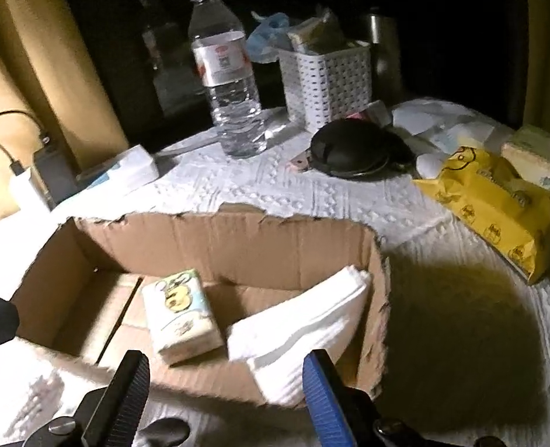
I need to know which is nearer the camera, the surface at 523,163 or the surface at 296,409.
The surface at 296,409
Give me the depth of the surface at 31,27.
0.279 m
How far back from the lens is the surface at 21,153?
0.366 m
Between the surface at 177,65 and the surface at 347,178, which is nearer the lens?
The surface at 347,178
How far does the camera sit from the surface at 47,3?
0.276 m
